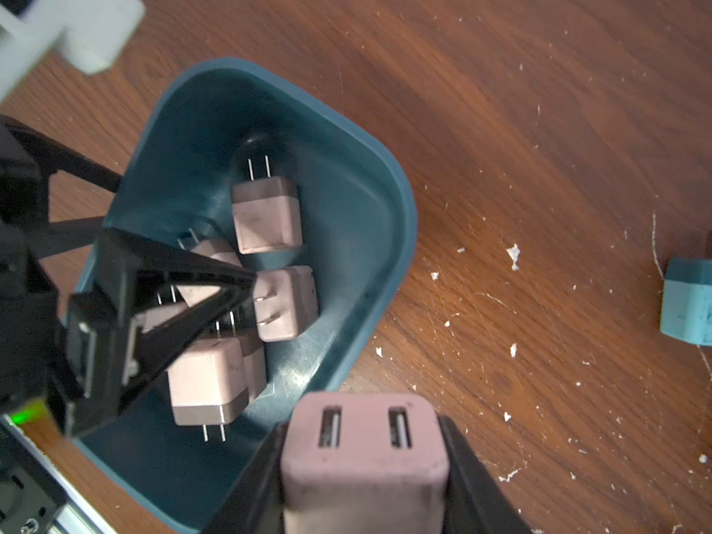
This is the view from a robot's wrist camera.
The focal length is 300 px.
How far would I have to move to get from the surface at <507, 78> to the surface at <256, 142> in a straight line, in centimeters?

Approx. 17.6 centimetres

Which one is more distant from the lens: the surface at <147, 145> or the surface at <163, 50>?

The surface at <163, 50>

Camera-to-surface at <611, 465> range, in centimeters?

Approx. 20.6 centimetres

